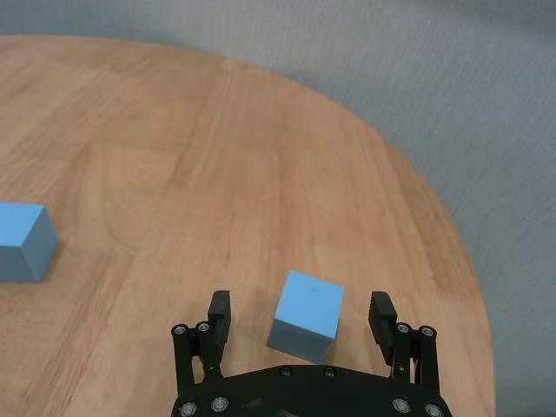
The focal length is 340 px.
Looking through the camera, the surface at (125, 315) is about 18cm away.
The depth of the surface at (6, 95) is 31cm.
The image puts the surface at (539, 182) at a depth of 45cm.
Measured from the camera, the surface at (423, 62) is 40cm away.
